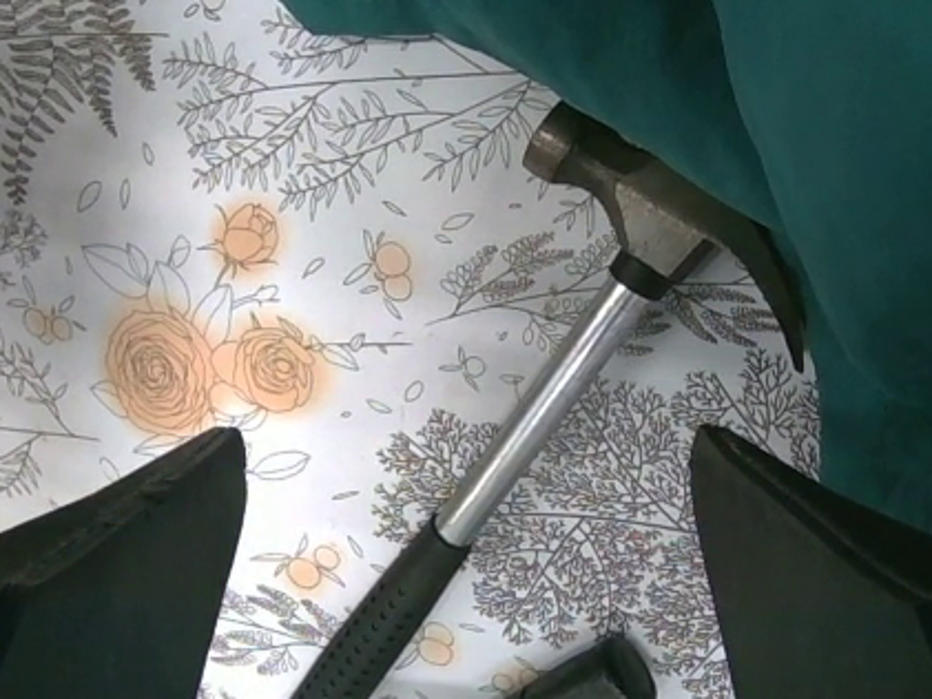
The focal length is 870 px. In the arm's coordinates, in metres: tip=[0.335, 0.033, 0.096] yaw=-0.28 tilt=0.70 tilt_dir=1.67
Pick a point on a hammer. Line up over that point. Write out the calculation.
Hammer: pixel (667, 222)
Going straight down, the gripper lands at: (559, 350)
Gap right in the picture ≈ 0.026 m
Gap up in the picture ≈ 0.033 m
Picture right, in the arm's axes = (cos(yaw), sin(yaw)) = (cos(-0.28), sin(-0.28)) = (0.961, -0.276)
Picture up, in the arm's axes = (-sin(yaw), cos(yaw)) = (0.276, 0.961)
Move = gap right * picture right + gap up * picture up = 0.026 * (0.961, -0.276) + 0.033 * (0.276, 0.961) = (0.034, 0.025) m
Target = tip + move = (0.335, 0.033) + (0.034, 0.025) = (0.369, 0.058) m
Distance to move = sqrt(0.034^2 + 0.025^2) = 0.042 m
Already lined up (within 0.02 m)? 0.042 >= 0.02, so no
